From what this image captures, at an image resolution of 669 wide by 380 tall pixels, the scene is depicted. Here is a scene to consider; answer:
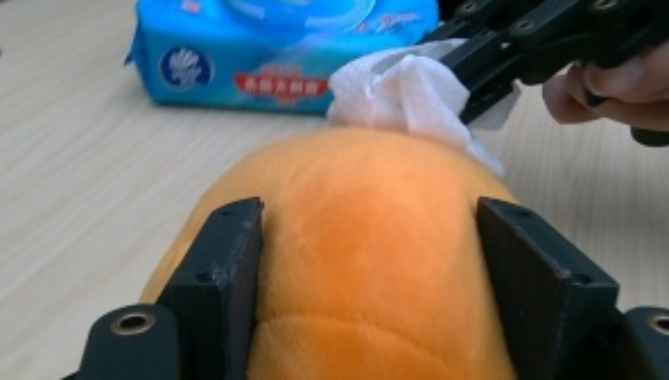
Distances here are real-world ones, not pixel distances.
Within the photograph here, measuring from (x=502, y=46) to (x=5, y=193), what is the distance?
25.7 centimetres

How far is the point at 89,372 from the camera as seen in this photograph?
55mm

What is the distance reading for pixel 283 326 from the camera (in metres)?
0.083

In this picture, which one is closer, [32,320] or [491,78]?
[491,78]

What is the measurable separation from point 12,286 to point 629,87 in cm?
25.7

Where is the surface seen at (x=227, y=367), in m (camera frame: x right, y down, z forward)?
(-0.016, 0.026, 0.070)

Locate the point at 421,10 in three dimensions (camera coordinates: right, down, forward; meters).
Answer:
(0.057, -0.118, 0.327)

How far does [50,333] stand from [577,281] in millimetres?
199

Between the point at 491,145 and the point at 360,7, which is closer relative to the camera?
the point at 491,145

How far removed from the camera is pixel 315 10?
327 millimetres

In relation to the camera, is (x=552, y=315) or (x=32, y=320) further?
(x=32, y=320)

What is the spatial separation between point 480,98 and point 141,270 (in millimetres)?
163

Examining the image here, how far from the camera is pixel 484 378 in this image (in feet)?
0.259

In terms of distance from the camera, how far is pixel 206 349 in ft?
0.228

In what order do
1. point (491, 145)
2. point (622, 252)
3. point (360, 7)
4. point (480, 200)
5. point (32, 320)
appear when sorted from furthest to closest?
point (360, 7), point (491, 145), point (622, 252), point (32, 320), point (480, 200)

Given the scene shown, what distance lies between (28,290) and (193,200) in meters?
0.087

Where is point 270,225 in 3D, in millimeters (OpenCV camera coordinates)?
(-13, 7, 100)

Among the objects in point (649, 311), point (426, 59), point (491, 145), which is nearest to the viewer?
point (649, 311)

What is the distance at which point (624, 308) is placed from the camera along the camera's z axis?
217 millimetres

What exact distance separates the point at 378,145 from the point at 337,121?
0.047 m

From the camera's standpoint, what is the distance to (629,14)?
144 mm

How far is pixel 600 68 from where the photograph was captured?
16.0 cm

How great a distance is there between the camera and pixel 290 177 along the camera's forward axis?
11.3 centimetres
